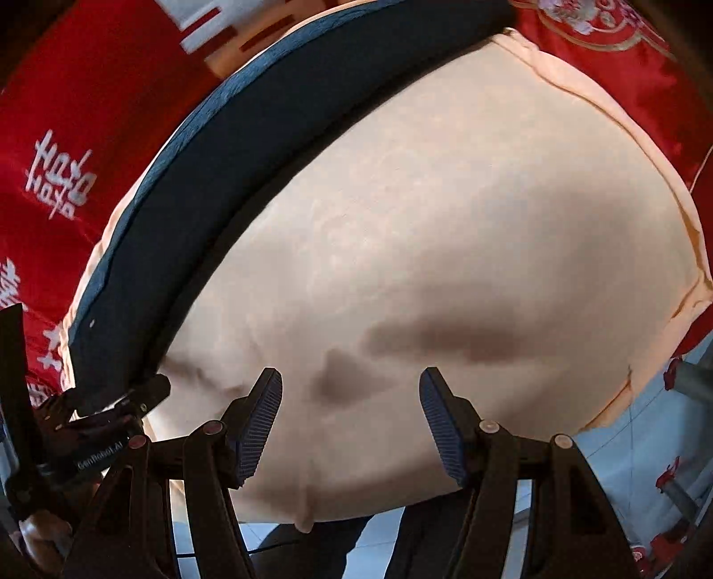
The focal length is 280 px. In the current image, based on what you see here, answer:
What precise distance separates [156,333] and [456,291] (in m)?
0.265

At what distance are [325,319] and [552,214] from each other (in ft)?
0.525

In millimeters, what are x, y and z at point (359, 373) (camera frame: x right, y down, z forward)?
(5, 43, 162)

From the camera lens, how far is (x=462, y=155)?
0.147 metres

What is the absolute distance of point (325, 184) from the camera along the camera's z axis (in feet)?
0.563

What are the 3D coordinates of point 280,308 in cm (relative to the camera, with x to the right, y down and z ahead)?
(-4.6, 0.4, 17.8)

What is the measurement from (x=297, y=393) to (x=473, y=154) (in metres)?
0.195

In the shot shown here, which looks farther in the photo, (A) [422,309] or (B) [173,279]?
(B) [173,279]

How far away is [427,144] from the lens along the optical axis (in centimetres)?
15.3

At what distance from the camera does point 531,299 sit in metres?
0.135

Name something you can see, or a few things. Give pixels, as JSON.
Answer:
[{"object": "pants", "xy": [214, 177]}, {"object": "pale tiled floor", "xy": [624, 467]}]

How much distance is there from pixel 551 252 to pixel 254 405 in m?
0.174

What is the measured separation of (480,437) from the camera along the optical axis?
68 mm

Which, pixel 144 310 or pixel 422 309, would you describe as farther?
pixel 144 310

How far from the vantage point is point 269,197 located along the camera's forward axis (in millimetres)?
186

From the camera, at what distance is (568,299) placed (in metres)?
0.128

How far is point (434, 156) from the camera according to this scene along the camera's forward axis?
0.152m
